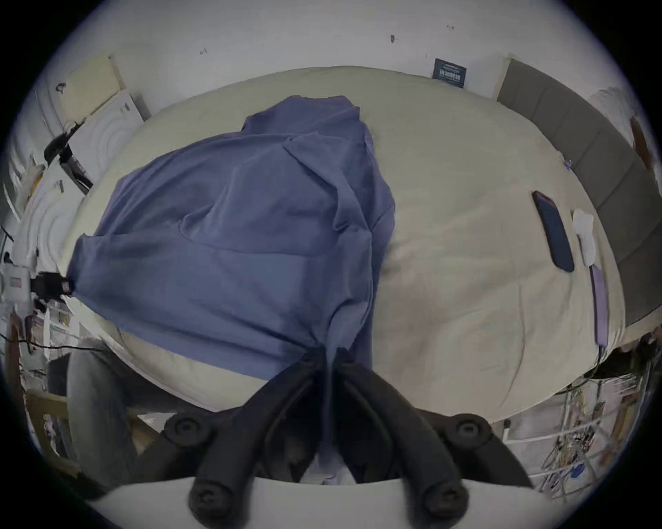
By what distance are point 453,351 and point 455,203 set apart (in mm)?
166

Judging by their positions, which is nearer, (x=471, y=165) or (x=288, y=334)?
(x=288, y=334)

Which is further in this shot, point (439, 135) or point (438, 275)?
point (439, 135)

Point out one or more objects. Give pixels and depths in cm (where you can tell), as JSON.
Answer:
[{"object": "dark phone", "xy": [553, 230]}, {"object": "shirt", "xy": [228, 228], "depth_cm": 18.6}]

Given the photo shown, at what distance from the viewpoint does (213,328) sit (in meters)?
0.154

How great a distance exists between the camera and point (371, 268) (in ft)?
0.536

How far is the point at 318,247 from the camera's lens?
176mm

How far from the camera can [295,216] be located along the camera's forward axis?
192 mm

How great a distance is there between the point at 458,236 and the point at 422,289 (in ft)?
0.257

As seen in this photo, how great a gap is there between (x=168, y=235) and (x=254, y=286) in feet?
0.494

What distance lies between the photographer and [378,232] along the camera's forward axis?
177 mm

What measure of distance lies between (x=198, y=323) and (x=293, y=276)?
106mm

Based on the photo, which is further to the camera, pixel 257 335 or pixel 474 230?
pixel 474 230

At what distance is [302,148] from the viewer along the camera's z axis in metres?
0.221

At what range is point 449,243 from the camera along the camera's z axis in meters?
0.177

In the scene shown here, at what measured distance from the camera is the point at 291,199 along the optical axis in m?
0.197

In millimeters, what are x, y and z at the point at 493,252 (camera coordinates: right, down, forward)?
(183, -14, 171)

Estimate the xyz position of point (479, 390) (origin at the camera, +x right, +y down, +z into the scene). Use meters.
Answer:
(0.133, 0.112, 0.118)
